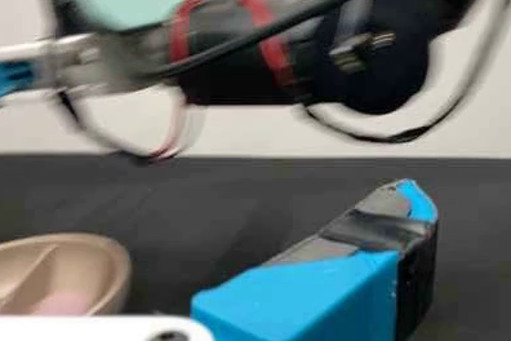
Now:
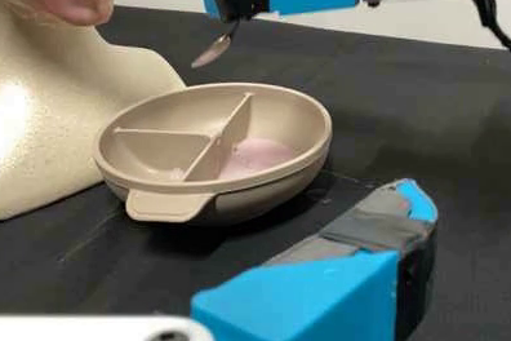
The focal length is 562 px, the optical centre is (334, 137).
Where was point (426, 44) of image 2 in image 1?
[250, 160]
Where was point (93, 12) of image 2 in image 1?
out of view
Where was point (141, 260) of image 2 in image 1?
out of view
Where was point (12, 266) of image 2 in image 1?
out of view
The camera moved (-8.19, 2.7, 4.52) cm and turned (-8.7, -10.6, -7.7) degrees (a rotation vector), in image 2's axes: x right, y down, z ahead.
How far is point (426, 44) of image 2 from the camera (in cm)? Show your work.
In image 1: (250, 160)
Lens distortion: small
With the camera's turn undone = (250, 160) rotated by (8.7, 10.6, 7.7) degrees = (358, 70)
Shift in x = 358 - 426 = -68 px
Pixels from centre = 358 - 334 = 24 px
Depth = (focal length * move right - pixels from centre * move ahead) / shift = (562 * (-8.19) - 24 * 4.52) / (-68) = (-4602.78 - 108.48) / (-68) = -4711.26 / (-68) = 69.3 cm
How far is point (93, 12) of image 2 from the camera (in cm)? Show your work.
In image 1: out of view, so can't triangulate
Depth by eye: about 41.0 cm
